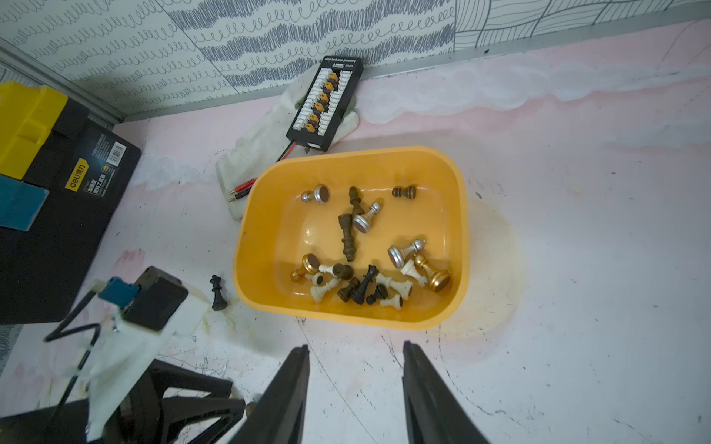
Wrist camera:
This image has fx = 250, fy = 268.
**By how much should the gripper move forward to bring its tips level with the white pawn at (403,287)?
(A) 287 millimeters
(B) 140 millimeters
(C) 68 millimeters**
(B)

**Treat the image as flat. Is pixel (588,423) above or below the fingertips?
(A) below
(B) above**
(A)

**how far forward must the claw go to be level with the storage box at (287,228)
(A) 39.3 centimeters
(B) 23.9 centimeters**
(B)

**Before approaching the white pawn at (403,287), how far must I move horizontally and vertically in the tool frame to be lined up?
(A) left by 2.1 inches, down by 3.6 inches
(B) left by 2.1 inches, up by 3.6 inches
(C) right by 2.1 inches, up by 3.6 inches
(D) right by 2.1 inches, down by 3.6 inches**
(D)

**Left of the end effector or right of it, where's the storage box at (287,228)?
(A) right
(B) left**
(B)

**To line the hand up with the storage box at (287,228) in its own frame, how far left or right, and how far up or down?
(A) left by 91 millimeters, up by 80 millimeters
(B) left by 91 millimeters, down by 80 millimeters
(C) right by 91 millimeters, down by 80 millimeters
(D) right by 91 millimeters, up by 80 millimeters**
(B)

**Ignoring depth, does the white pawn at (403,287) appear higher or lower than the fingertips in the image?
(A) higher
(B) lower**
(A)

